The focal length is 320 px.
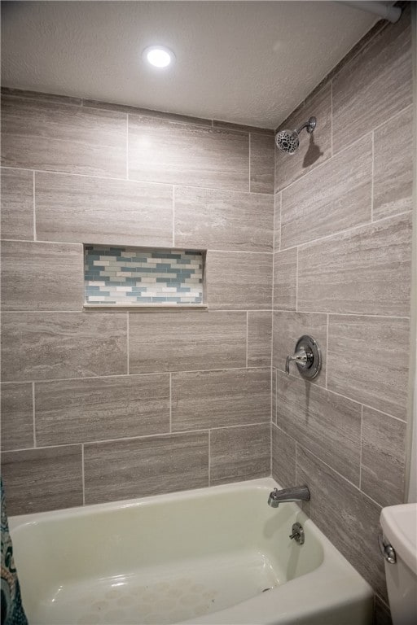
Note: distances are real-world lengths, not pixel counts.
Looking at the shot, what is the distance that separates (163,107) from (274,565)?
232 cm

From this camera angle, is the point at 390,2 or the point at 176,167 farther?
the point at 176,167

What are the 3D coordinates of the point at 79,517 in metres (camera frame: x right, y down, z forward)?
(-0.61, 0.97, 1.54)

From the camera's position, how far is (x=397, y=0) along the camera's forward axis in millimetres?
995

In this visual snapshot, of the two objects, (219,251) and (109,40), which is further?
(219,251)

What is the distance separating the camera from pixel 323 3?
104 cm

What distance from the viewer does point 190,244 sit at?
1678 mm

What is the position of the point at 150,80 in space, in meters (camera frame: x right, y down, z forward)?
(-0.25, -0.99, 1.39)

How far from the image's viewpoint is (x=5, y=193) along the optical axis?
4.75 feet

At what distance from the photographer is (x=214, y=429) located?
176 centimetres

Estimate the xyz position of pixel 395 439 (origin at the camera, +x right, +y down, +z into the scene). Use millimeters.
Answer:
(592, 404, 1029)

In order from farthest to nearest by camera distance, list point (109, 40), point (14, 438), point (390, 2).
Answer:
point (14, 438), point (109, 40), point (390, 2)

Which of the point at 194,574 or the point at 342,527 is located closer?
the point at 342,527

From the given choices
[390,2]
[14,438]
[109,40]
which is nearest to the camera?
[390,2]

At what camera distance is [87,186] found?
154 cm

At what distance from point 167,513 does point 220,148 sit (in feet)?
6.25

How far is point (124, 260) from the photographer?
65.7 inches

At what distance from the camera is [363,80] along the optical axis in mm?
1179

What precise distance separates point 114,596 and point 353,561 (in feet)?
3.48

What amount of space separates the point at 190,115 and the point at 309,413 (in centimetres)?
157

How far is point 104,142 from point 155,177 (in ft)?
0.92

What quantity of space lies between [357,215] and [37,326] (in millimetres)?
1445

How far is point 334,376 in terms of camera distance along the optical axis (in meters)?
1.32
